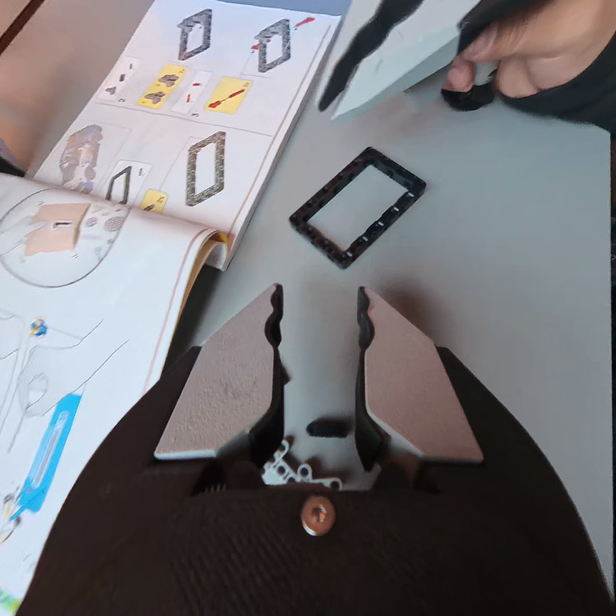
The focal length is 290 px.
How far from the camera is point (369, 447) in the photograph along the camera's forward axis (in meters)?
0.072

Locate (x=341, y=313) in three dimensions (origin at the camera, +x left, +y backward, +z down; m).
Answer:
(-0.023, -0.190, 0.004)

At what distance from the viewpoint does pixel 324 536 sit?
1.83 inches

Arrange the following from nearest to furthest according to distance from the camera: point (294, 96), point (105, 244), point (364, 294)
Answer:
point (364, 294) → point (105, 244) → point (294, 96)

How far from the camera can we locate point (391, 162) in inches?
8.44

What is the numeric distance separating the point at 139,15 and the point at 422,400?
1.523ft

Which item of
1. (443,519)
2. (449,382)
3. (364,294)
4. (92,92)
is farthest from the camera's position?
(92,92)

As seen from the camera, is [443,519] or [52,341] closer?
[443,519]

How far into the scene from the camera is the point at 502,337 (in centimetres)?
17.1

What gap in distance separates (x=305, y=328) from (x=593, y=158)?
243 mm

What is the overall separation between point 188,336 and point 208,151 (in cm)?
15.4

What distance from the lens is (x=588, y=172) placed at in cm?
19.9

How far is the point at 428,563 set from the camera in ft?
0.139

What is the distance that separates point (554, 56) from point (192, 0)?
342mm

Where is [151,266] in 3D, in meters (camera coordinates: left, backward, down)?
(0.093, -0.178, -0.025)

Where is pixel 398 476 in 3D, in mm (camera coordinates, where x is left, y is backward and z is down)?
(-19, -57, 34)

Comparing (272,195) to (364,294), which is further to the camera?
(272,195)

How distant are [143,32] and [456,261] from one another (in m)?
0.373

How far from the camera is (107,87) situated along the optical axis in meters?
0.283

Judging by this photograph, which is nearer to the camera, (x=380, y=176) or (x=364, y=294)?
(x=364, y=294)

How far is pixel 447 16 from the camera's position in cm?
12.8

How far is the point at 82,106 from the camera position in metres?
0.285

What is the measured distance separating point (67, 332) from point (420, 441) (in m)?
0.209
